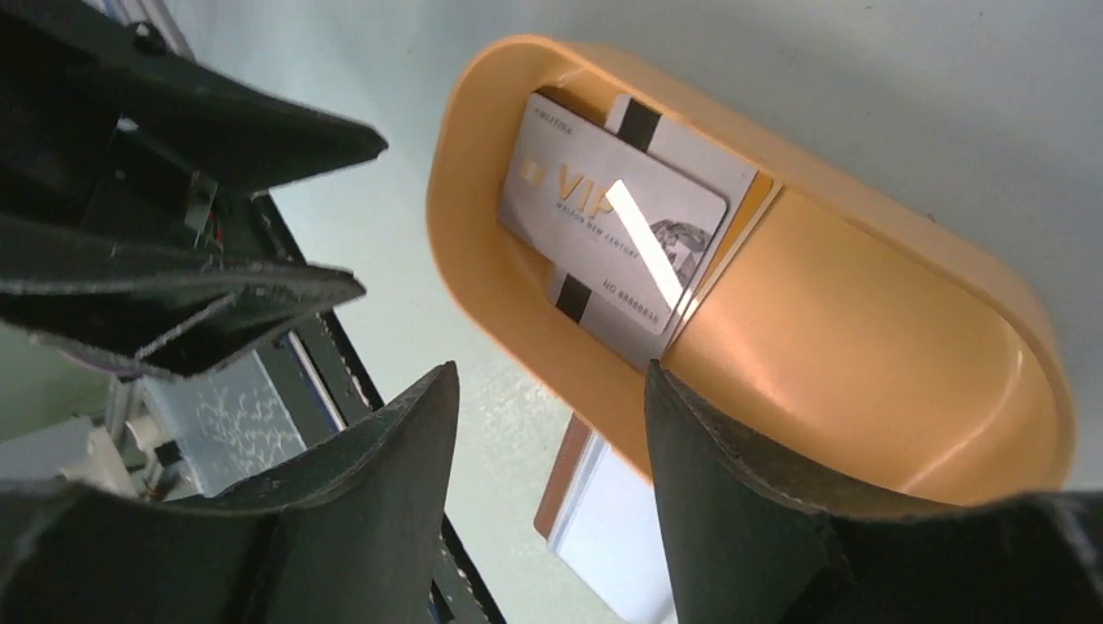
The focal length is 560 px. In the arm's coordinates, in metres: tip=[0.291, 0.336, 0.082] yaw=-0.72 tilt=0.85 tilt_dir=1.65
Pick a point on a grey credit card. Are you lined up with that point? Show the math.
Grey credit card: at (610, 213)
Spot straight below the gripper: (664, 314)
Error right in the picture ≈ -0.023 m
Error up in the picture ≈ 0.033 m
Picture right, in the arm's axes = (cos(yaw), sin(yaw)) = (cos(-0.72), sin(-0.72)) = (0.752, -0.659)
Picture up, in the arm's axes = (-sin(yaw), cos(yaw)) = (0.659, 0.752)
Move = error right · picture right + error up · picture up = -0.023 · (0.752, -0.659) + 0.033 · (0.659, 0.752) = (0.004, 0.040) m
Target = tip + move = (0.291, 0.336) + (0.004, 0.040) = (0.295, 0.376) m
Distance to move = √(0.004² + 0.040²) = 0.040 m
Lined up (within 0.02 m)? 0.040 ≥ 0.02, so no
